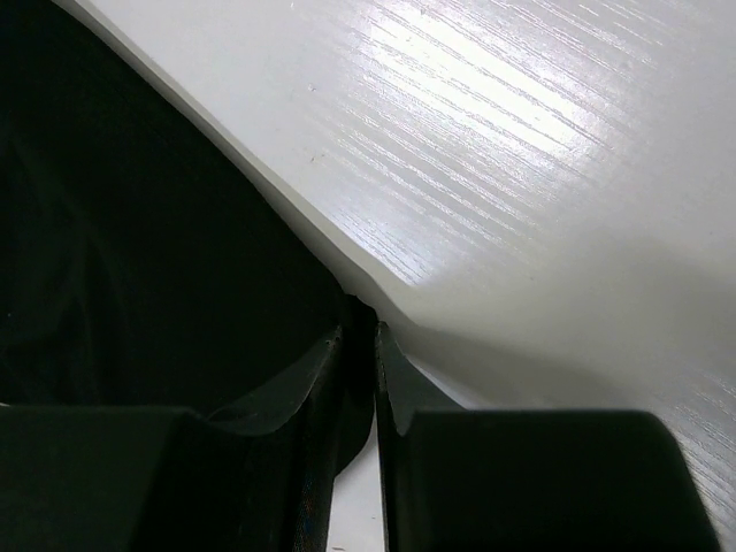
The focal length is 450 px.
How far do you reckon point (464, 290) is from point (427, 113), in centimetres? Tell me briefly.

A string stretched from point (464, 290) to point (427, 113) would measure 5.0 centimetres.

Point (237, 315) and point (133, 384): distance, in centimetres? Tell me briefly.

Between point (237, 315) and point (133, 384), the distance is 9.7 centimetres.

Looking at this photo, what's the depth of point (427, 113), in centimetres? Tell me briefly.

Relative to the camera, point (427, 113) sits at a depth of 12.2 centimetres.

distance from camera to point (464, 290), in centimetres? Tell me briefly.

Point (464, 290) lies at roughly 12.8 centimetres from the camera.

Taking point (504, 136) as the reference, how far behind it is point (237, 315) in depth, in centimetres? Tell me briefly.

The front-to-back separation from point (504, 136) back to point (237, 315) is 7.0 centimetres.

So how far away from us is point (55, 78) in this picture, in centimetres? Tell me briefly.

Point (55, 78) lies at roughly 21.6 centimetres from the camera.

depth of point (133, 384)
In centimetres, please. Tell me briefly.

The distance from the camera to point (133, 384) is 23.3 centimetres.

